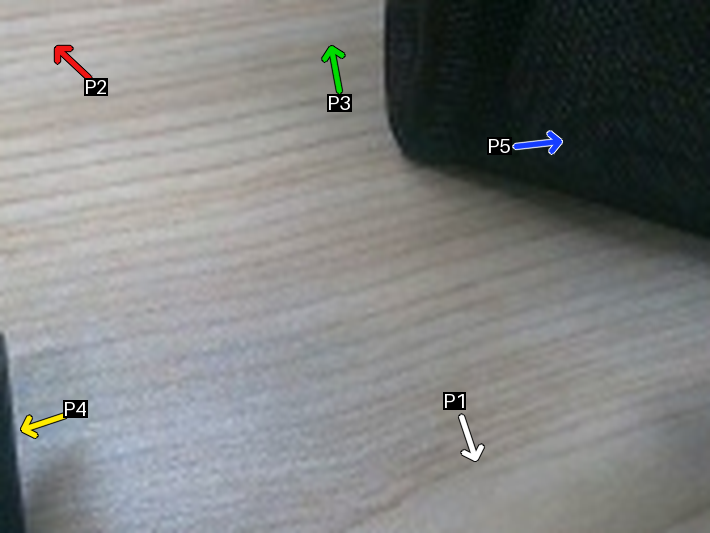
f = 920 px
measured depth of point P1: 11 centimeters
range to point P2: 14 centimeters
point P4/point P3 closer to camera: Point P4
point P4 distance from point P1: 5 centimeters
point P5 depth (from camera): 11 centimeters
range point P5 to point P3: 4 centimeters
